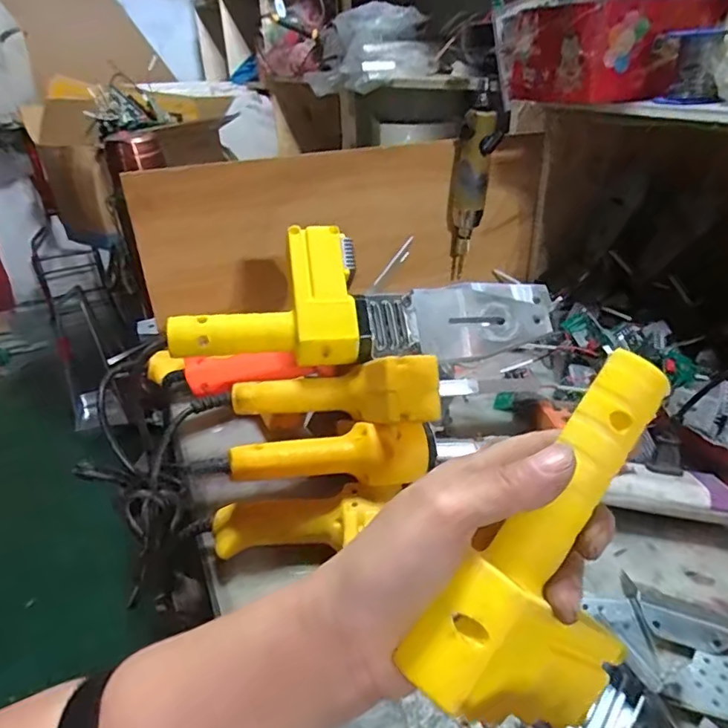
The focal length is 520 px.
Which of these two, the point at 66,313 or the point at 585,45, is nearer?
the point at 585,45

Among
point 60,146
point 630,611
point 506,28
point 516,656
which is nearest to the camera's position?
point 516,656

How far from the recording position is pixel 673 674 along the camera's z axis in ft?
1.072

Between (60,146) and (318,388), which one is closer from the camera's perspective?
(318,388)

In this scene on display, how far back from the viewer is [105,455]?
1.668m

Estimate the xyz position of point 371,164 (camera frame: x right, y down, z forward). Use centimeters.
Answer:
(0.9, -24.0, 62.7)

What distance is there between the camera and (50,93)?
1075mm

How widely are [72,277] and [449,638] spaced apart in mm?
2826

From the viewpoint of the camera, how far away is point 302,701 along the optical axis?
193 mm

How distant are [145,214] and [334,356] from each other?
0.271 metres

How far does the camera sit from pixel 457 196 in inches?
26.83

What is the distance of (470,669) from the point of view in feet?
0.593

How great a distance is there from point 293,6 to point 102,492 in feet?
4.808

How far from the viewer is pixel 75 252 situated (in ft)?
8.098

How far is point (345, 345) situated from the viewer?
0.423m

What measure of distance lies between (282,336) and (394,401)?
4.41 inches

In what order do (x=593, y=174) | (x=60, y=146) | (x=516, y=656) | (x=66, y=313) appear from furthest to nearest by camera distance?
(x=66, y=313), (x=60, y=146), (x=593, y=174), (x=516, y=656)

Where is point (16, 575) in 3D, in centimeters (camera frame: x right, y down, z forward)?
(-94.5, 57.5, 141.7)

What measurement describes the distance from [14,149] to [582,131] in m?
2.308

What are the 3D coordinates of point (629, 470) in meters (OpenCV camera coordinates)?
(0.229, 0.092, 0.449)

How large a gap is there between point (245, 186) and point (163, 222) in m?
0.095

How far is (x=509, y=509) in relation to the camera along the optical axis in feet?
0.624
